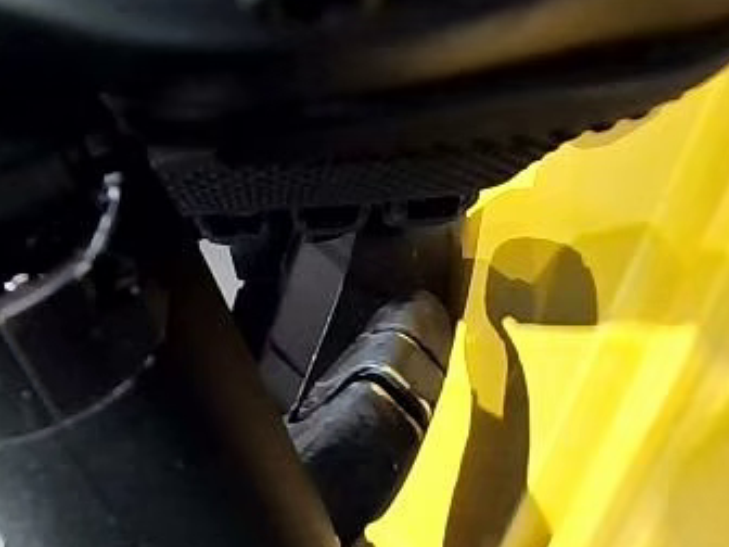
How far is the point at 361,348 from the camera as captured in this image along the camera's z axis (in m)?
0.15

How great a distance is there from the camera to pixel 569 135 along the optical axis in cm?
7.2

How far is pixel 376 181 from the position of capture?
7.6 centimetres

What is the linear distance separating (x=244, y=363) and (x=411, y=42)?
0.100 ft

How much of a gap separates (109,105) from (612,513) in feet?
0.36

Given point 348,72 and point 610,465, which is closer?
point 348,72

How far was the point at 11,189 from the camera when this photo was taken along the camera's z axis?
50 millimetres

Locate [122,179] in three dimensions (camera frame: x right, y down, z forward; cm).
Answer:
(-2.0, -0.8, 5.2)

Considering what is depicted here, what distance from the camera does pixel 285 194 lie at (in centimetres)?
7.5

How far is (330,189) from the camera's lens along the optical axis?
3.02 inches

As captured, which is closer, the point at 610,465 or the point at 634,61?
the point at 634,61

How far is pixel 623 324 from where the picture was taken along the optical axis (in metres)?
0.12

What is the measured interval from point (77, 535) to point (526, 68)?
0.183ft

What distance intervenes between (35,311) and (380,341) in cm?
10.7

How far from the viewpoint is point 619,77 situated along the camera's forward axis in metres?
0.06

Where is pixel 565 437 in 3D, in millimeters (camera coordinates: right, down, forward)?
(37, 31, 126)

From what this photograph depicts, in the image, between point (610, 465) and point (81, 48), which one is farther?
point (610, 465)

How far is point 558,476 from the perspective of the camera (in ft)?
0.42

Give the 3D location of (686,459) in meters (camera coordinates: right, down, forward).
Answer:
(0.055, 0.033, 0.120)
